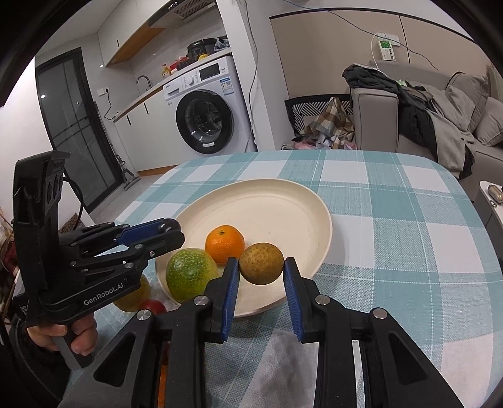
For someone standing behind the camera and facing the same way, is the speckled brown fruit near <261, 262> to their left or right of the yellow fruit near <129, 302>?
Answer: right
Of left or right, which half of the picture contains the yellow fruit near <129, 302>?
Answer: left
